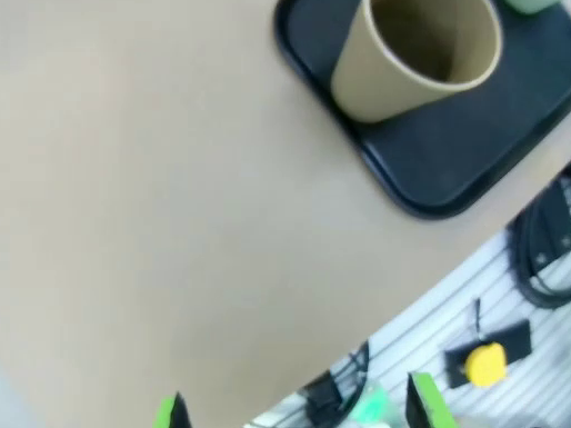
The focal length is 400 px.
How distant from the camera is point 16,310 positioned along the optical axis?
33.6 centimetres

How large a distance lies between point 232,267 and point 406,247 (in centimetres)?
15.9

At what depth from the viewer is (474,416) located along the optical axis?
531 mm

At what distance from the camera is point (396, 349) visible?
516 mm

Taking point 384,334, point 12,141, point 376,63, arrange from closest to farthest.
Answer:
point 376,63 < point 12,141 < point 384,334

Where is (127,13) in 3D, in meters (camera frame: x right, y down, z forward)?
(-0.148, -0.193, 0.334)

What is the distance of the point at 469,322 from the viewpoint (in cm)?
52.3

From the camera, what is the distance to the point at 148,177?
13.49 inches

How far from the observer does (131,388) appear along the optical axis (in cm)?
34.8

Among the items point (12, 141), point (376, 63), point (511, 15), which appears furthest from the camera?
point (511, 15)

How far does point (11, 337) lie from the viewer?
0.34 metres

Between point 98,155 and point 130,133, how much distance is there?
3.6 cm

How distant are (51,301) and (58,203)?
0.10 meters

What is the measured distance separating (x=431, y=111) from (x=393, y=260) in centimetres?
14.4

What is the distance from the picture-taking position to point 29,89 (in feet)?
1.08

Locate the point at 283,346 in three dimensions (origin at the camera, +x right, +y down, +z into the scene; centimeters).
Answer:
(-0.1, 12.1, 35.7)

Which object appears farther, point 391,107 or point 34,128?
point 34,128

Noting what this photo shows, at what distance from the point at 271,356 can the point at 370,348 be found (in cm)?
20.6

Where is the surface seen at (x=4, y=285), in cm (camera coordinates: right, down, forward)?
(-28.1, 6.7, 33.4)

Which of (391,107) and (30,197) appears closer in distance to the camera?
(391,107)

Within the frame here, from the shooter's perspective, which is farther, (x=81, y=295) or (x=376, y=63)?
(x=81, y=295)

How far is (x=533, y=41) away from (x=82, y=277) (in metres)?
0.53

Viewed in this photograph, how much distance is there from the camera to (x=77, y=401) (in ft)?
1.13
